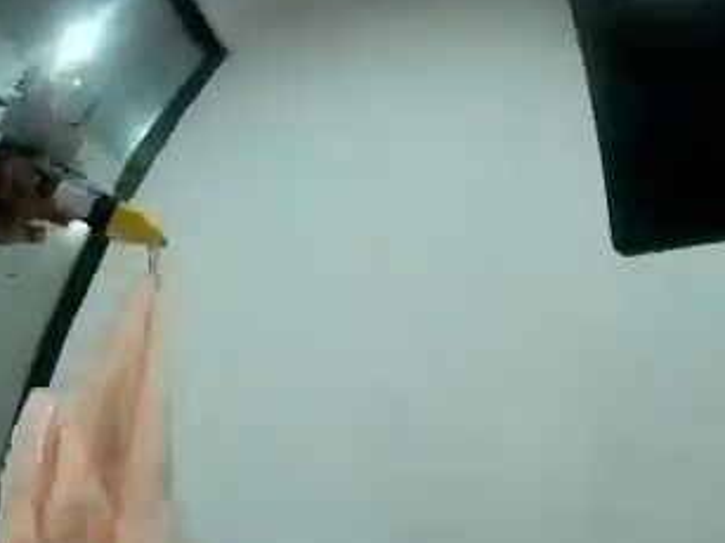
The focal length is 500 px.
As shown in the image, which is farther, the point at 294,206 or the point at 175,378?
the point at 294,206

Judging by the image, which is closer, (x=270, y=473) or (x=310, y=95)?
(x=270, y=473)

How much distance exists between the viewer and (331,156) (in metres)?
1.12

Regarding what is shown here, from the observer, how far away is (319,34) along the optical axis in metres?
1.52

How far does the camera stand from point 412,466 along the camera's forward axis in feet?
2.27

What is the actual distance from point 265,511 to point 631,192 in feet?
2.37

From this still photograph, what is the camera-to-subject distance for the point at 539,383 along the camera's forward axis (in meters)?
0.69

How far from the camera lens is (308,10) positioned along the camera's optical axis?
155.1cm

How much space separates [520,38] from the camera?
1189mm

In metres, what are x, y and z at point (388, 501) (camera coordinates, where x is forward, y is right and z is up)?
(0.675, 0.034, -0.335)

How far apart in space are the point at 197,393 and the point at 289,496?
11.65 inches

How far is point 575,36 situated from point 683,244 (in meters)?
1.17

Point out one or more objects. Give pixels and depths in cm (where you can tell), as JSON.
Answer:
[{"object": "plain white wall", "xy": [452, 388], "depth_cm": 73.7}, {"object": "towel", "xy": [93, 530]}]

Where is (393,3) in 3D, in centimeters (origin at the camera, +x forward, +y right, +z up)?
(147.8, 7.0, 89.4)

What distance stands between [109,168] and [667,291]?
1.41m

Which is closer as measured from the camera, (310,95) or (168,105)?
(310,95)

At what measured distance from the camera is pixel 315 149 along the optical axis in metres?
1.16

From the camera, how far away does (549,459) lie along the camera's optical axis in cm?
62.8
